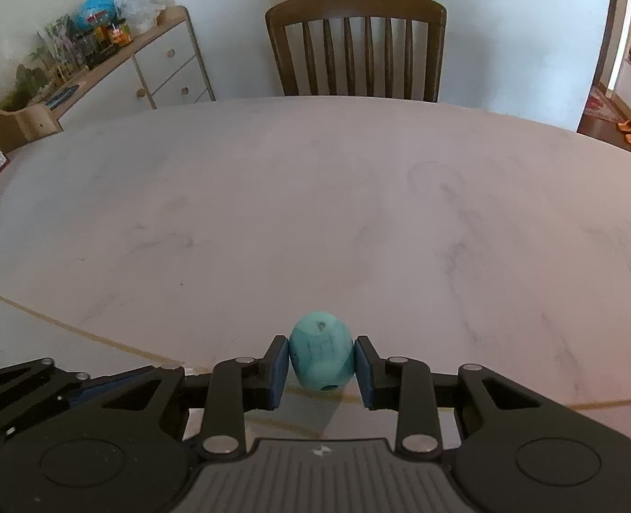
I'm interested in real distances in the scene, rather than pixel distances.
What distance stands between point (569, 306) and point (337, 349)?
0.527 ft

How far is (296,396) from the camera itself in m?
0.170

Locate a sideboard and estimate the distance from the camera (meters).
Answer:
(152, 65), 0.725 meters

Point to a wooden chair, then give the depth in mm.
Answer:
[356, 5], 670 mm

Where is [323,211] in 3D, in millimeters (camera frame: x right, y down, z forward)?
(6, -33, 245)

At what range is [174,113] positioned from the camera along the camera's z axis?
1.255 ft

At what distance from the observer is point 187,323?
205mm

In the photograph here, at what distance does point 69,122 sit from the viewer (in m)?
0.507

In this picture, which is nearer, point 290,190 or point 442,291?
point 442,291

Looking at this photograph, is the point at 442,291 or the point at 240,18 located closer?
the point at 442,291

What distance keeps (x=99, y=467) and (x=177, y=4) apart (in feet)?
3.892

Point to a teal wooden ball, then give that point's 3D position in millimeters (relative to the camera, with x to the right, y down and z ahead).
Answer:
(321, 351), at (2, 38, 133)

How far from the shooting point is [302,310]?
7.90 inches

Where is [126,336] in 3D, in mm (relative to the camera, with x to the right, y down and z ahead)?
(-131, 54, 204)

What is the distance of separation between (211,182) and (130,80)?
2.103ft

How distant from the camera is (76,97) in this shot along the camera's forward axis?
1.691 feet

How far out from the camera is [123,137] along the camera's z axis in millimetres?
374

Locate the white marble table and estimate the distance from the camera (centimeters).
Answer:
(324, 210), 24.5 centimeters

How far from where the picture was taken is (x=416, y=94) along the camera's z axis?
840 millimetres

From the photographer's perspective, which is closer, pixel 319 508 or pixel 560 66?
pixel 319 508

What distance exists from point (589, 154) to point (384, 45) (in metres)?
0.691
